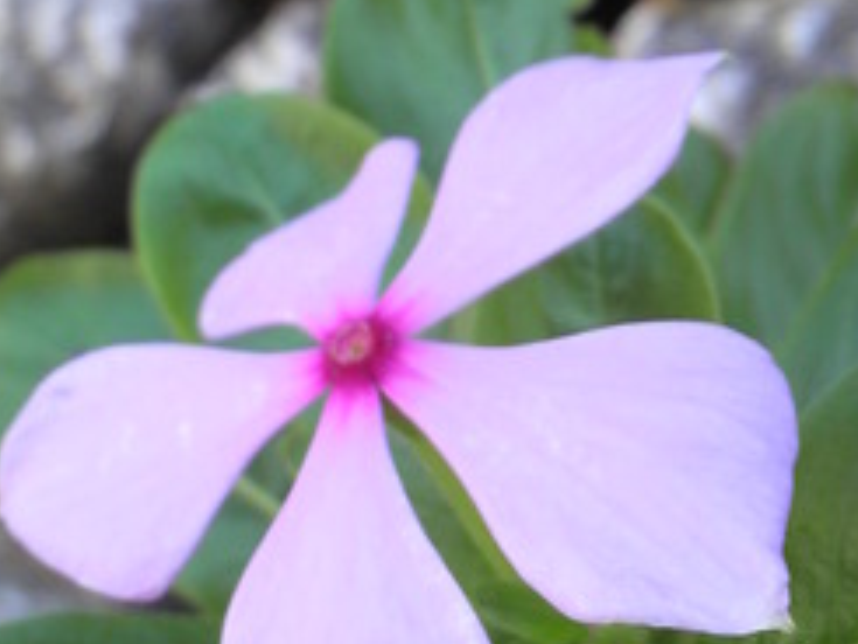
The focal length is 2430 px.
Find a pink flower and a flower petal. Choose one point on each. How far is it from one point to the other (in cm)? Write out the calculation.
Pink flower: pixel (506, 421), depth ~ 13.0 cm
Flower petal: pixel (351, 635), depth ~ 12.6 cm
Offset across the image ~ 1.4 cm
Depth offset = 13.0 - 12.6 = 0.4 cm
Distance = sqrt(offset across the image**2 + depth offset**2) = sqrt(1.4**2 + 0.4**2) = 1.5 cm
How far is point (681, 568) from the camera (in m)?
0.122
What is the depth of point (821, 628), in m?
0.142
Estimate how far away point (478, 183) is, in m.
0.137
